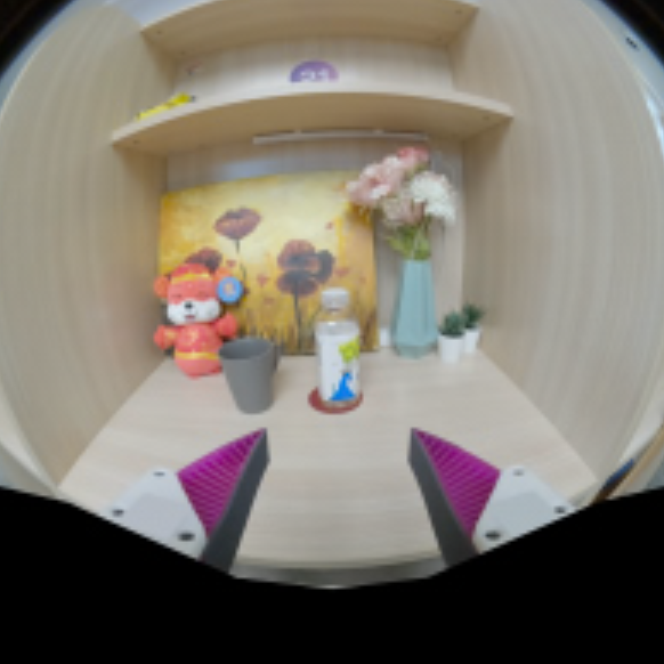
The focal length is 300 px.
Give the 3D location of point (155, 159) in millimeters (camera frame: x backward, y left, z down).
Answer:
(-532, 425, -407)

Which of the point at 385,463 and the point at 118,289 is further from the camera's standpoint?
the point at 118,289

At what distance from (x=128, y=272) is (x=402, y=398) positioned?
22.73 inches

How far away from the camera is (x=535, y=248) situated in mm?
394

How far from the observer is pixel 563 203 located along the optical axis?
29.9 centimetres

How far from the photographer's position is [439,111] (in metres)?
0.40

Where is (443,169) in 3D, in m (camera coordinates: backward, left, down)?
(-0.610, -0.270, -0.389)

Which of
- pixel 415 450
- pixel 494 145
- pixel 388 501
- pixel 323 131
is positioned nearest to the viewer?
pixel 415 450

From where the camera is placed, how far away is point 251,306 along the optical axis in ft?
2.06

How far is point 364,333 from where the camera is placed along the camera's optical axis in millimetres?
641

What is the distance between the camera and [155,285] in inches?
20.83

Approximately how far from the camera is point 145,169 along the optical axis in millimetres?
500

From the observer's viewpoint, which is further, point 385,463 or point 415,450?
point 385,463

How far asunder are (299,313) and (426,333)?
266 mm

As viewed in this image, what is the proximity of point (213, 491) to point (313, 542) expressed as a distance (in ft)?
0.68

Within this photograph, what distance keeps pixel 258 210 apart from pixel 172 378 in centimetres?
40.7

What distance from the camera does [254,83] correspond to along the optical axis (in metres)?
0.52

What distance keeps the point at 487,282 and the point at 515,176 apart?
24.4 cm

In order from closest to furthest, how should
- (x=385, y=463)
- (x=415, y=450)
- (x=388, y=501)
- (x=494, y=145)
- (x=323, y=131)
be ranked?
1. (x=415, y=450)
2. (x=388, y=501)
3. (x=385, y=463)
4. (x=494, y=145)
5. (x=323, y=131)

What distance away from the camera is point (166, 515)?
70mm

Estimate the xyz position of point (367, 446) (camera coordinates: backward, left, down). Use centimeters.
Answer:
(-38.1, -4.8, 15.4)

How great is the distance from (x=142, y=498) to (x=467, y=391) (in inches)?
20.03

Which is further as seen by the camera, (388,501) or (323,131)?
(323,131)
